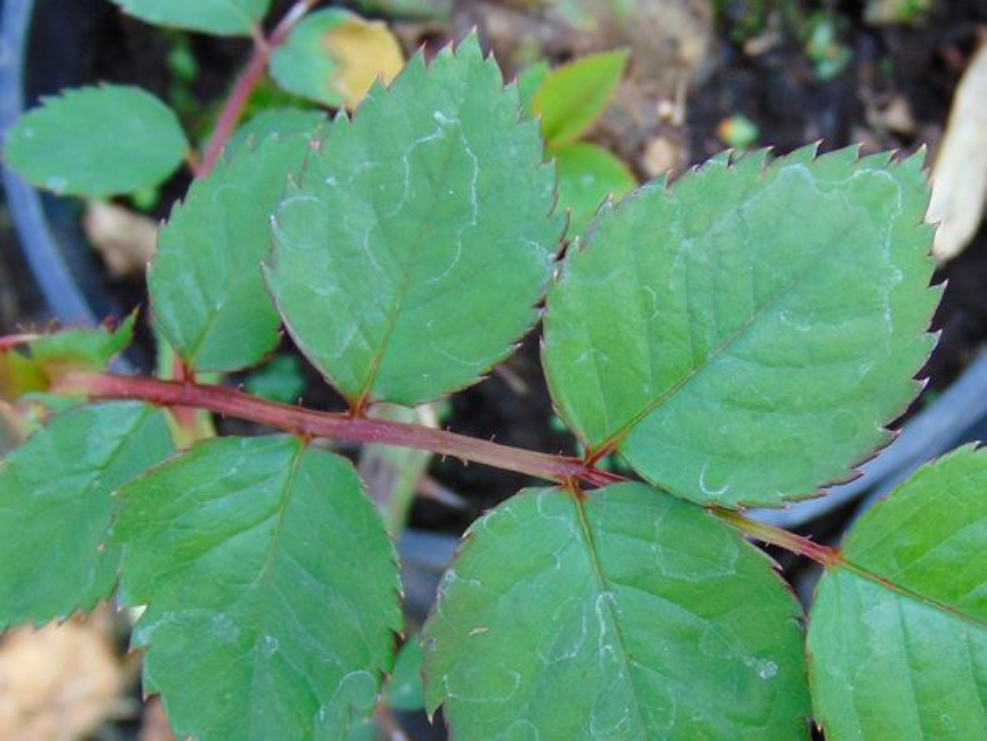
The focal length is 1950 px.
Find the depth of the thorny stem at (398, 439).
Around 22.5cm
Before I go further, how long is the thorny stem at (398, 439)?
Around 9.3cm
